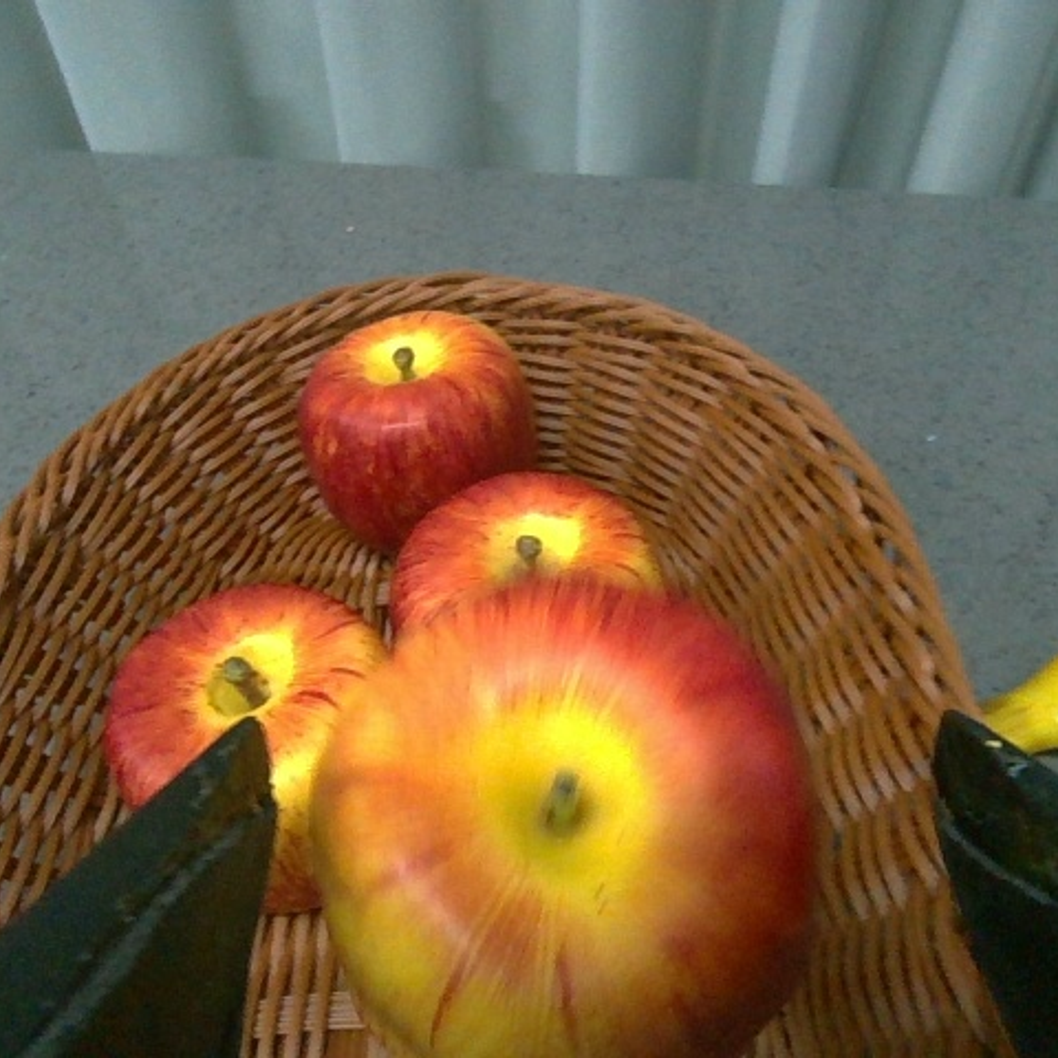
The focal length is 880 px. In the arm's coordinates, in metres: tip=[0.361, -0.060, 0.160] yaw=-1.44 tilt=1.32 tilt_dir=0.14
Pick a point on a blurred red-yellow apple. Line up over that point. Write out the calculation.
Blurred red-yellow apple: pixel (563, 825)
Spot straight below the gripper: (581, 727)
Error right in the picture ≈ -0.002 m
Error up in the picture ≈ -0.011 m
Picture right, in the arm's axes = (cos(yaw), sin(yaw)) = (cos(-1.44), sin(-1.44)) = (0.130, -0.991)
Picture up, in the arm's axes = (-sin(yaw), cos(yaw)) = (0.991, 0.130)
Move = error right × picture right + error up × picture up = -0.002 × (0.130, -0.991) + (-0.011) × (0.991, 0.130) = (-0.011, 0.001) m
Goal = tip + move = (0.361, -0.060) + (-0.011, 0.001) = (0.350, -0.059) m
Distance to move = √((-0.011)² + 0.001²) = 0.011 m
Lined up before moving (within 0.02 m)? 0.011 < 0.02, so yes
